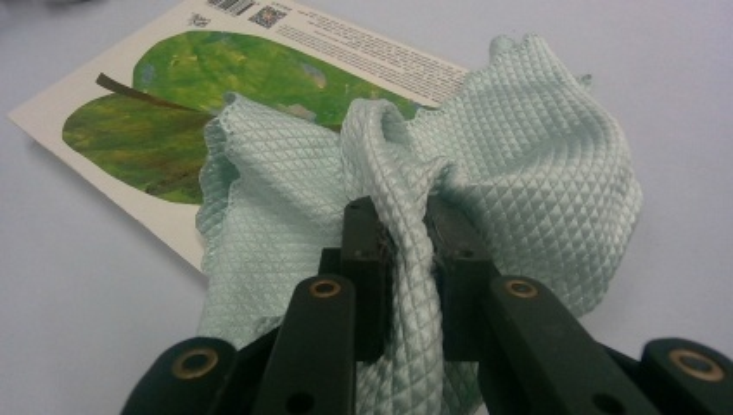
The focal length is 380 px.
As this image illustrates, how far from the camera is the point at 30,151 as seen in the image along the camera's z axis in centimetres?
16.6

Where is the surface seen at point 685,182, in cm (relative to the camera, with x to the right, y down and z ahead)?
(11.7, -0.9, 13.7)

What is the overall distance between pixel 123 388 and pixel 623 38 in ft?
0.821

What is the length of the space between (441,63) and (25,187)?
0.603ft

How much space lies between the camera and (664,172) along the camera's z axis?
0.140 metres

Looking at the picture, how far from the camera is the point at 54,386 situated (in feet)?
0.369

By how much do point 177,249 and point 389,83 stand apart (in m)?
0.104

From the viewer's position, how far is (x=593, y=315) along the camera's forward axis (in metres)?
0.099

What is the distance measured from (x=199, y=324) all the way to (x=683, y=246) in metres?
0.153

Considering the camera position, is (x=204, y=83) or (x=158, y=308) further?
(x=204, y=83)

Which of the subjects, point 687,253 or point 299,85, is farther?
point 299,85

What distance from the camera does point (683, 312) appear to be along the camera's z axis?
0.370 feet

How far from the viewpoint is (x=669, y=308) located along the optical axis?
4.47 inches

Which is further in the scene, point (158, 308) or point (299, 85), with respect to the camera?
point (299, 85)

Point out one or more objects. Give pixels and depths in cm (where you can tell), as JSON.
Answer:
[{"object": "booklet", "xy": [156, 111], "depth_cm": 15.5}, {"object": "waffle-weave cloth", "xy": [519, 147]}]

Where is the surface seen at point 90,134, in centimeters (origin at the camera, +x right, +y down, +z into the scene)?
(-11.2, -3.0, 15.1)

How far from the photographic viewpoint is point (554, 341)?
55 millimetres

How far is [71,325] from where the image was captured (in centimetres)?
12.2
